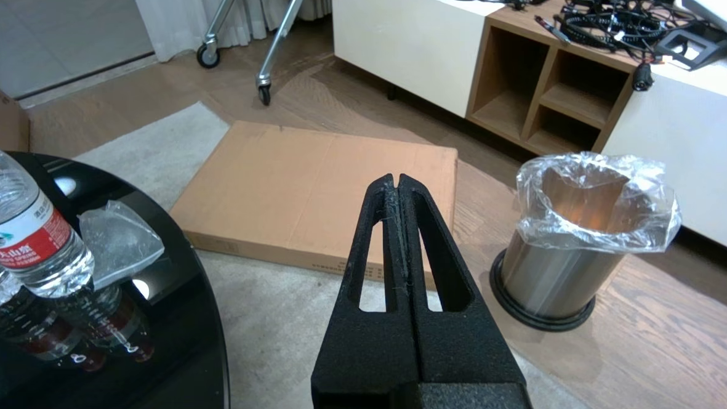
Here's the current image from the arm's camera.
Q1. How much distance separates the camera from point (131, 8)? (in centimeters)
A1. 225.3 cm.

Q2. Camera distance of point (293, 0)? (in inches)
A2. 51.6 in.

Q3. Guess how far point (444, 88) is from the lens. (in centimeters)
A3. 123.2 cm.

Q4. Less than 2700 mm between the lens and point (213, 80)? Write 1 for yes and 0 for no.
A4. 1

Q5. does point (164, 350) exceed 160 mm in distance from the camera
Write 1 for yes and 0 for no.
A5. 1

